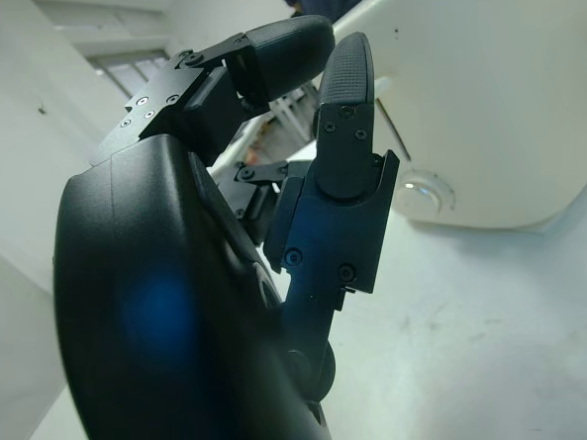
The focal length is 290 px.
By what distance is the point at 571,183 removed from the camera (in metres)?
0.177

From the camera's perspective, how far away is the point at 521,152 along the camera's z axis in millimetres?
164

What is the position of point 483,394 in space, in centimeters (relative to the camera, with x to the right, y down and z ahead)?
(9.9, 9.1, 15.8)

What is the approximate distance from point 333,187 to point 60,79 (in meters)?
3.763

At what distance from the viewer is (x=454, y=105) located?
0.516 feet

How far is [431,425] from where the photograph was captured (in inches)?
6.30

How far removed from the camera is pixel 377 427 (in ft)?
0.566

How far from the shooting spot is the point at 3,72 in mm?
2283

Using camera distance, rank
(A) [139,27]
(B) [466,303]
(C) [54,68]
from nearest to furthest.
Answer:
(B) [466,303], (C) [54,68], (A) [139,27]

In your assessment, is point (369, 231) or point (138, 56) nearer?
point (369, 231)

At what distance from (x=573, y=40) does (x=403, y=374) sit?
19.5 centimetres

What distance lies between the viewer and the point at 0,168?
81.03 inches

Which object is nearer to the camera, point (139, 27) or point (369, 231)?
point (369, 231)

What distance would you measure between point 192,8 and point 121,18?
981mm

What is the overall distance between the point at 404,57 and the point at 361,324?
177 millimetres

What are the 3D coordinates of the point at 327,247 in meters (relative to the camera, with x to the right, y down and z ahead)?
(0.009, 0.008, 0.081)

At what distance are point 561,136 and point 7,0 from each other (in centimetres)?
413.8

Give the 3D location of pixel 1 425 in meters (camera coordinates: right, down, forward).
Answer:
(-1.278, 0.905, 1.187)

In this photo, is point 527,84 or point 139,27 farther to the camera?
point 139,27

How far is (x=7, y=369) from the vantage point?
1.275 m

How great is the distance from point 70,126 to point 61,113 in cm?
13.4

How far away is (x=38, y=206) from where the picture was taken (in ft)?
7.174

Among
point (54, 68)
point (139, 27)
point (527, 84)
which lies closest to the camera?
point (527, 84)
